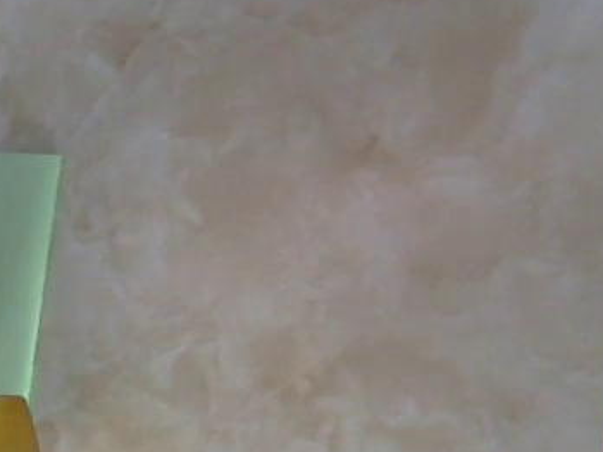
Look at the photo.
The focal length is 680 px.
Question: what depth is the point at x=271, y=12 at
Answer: Approx. 264 mm

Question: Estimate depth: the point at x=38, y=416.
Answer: Approx. 332 mm

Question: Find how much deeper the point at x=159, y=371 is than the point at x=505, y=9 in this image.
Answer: Approx. 78 mm

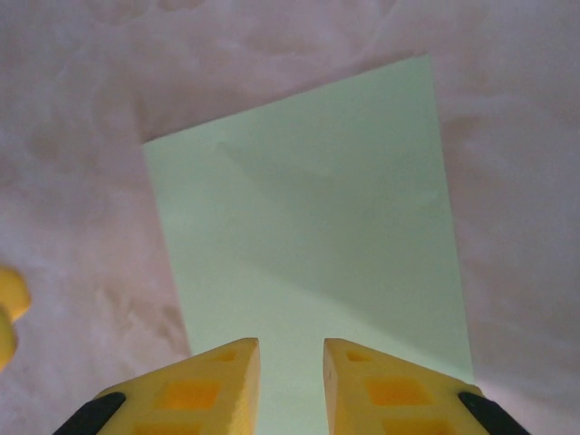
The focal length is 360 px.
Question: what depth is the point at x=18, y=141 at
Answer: Approx. 170 mm

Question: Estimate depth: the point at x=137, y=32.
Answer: Approx. 123 mm

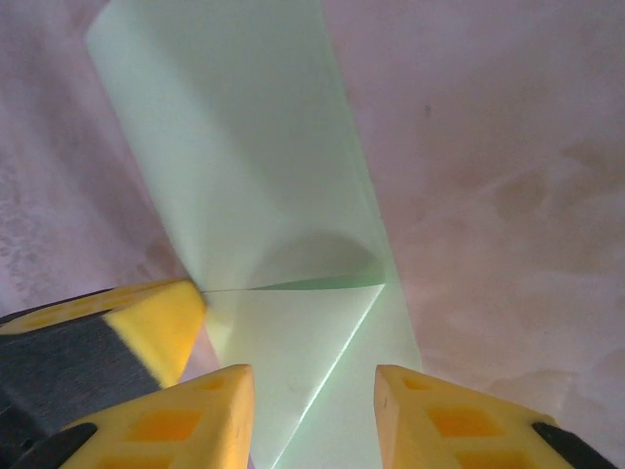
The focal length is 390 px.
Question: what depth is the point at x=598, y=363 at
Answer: Approx. 71 mm

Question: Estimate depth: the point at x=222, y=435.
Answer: Approx. 65 mm

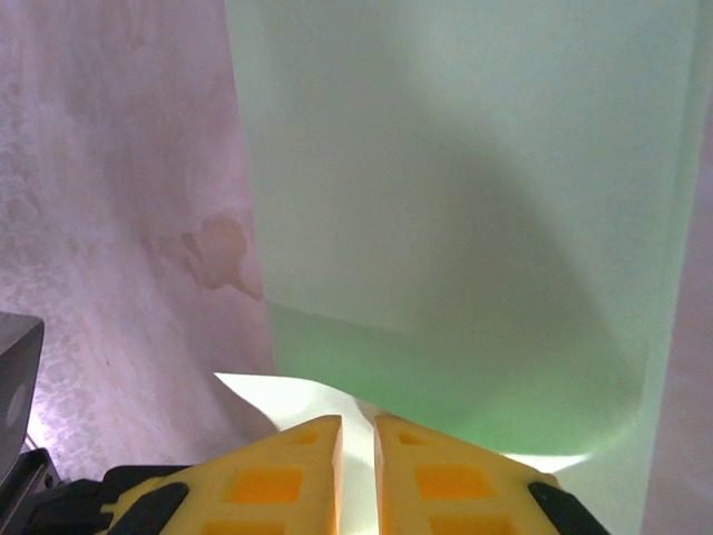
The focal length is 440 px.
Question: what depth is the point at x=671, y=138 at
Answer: Approx. 62 mm

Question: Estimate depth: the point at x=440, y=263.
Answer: Approx. 92 mm

